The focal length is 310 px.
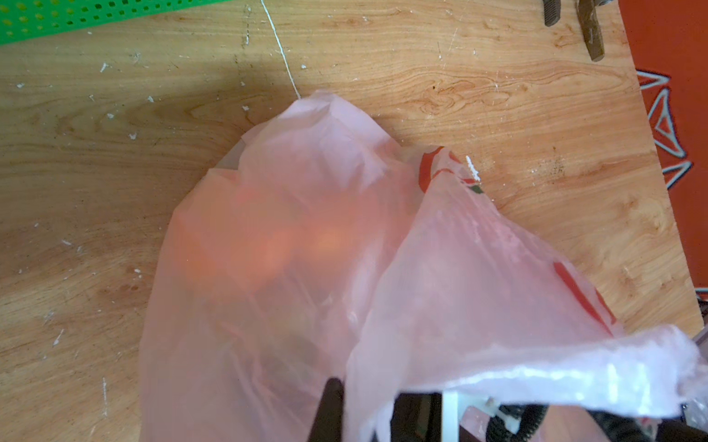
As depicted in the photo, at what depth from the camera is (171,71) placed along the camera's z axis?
218 mm

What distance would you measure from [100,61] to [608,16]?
648 mm

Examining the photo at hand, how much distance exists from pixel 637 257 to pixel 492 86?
308 millimetres

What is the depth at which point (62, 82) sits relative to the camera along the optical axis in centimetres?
19.0

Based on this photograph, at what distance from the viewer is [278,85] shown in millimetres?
250

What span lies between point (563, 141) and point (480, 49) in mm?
155

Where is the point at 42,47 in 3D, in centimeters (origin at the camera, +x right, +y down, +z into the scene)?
(-19.9, -10.4, 18.7)

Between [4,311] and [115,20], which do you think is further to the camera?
[115,20]

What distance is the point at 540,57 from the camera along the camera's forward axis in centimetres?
39.8

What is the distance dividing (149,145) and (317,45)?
0.517 feet

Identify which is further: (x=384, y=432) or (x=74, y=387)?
(x=74, y=387)

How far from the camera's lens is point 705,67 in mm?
492

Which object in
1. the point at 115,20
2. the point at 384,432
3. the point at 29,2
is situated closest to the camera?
the point at 384,432

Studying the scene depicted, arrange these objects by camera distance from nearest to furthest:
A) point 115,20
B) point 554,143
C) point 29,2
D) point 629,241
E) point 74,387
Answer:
point 29,2 < point 74,387 < point 115,20 < point 554,143 < point 629,241

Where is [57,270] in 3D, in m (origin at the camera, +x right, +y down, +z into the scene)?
(-0.181, 0.028, 0.181)

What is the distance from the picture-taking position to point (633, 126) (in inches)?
18.61

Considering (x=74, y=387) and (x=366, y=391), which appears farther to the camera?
(x=74, y=387)

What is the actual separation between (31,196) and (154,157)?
70 mm

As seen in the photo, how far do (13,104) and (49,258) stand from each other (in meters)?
0.090

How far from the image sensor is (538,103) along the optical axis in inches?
15.22

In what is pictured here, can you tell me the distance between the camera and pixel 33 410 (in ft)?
0.558

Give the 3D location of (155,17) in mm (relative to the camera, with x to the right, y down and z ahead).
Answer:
(-145, -139, 217)

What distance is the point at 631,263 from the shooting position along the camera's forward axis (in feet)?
1.418
